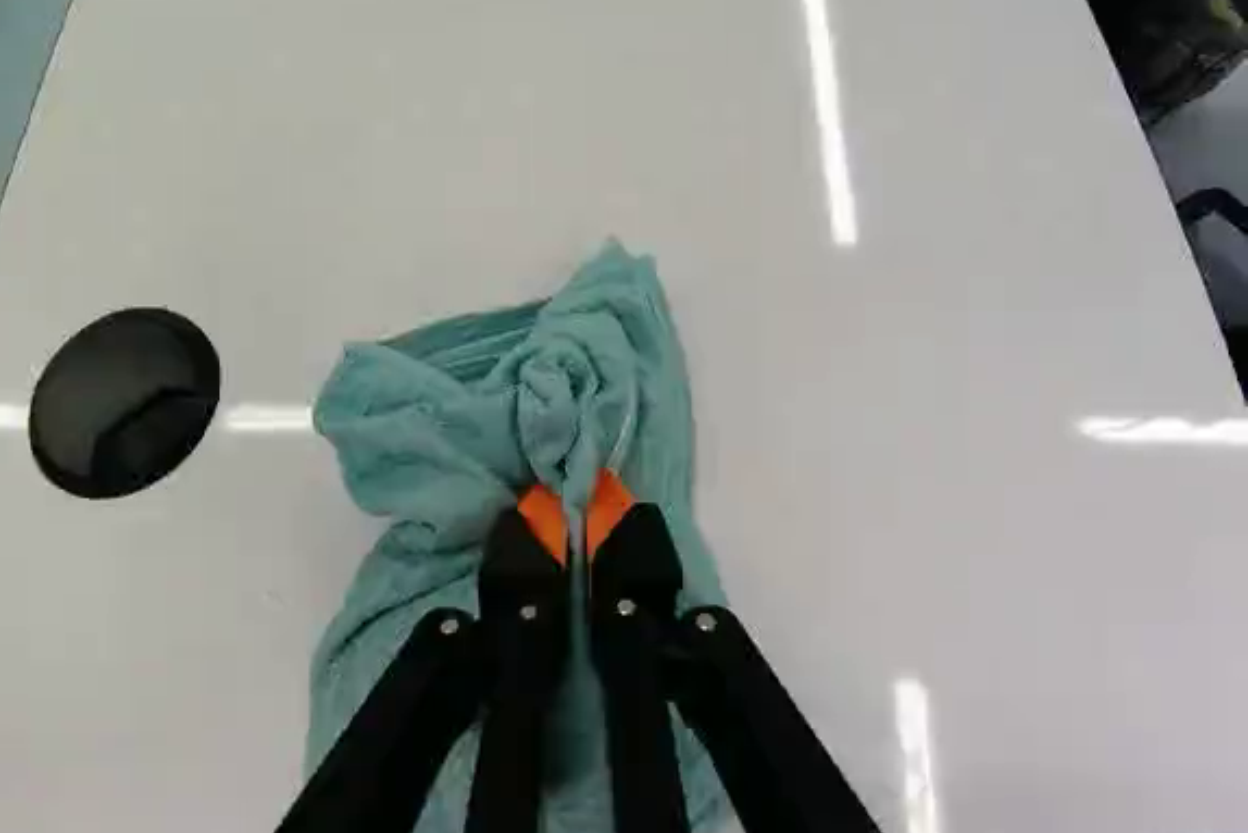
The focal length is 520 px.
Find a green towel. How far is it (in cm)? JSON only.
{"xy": [427, 449], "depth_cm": 17.2}
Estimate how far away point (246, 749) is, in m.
0.195
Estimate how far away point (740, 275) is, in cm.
24.0
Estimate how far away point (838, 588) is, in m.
0.203
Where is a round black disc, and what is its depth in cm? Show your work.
Position in the image: (125, 403)
Opposite edges: (47, 478), (198, 327)
Size in pixels = √((198 - 47)² + (478 - 327)²) = 214 px
Physical size ≈ 9.0 cm
Depth = focal length × physical size / size in pixels = 520 × 9.0 / 214 = 21.9 cm
